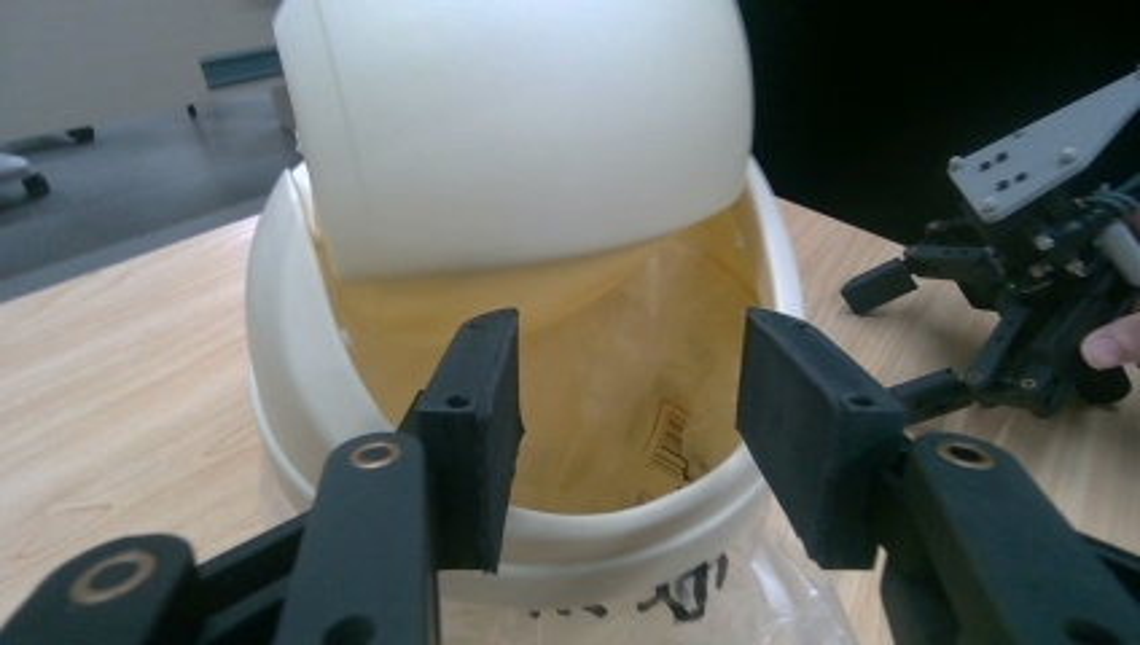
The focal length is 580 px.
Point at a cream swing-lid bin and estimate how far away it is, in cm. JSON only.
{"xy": [528, 176], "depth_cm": 10.1}
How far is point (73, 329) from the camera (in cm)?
32.5
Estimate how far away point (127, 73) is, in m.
1.15
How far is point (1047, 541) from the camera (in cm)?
5.3
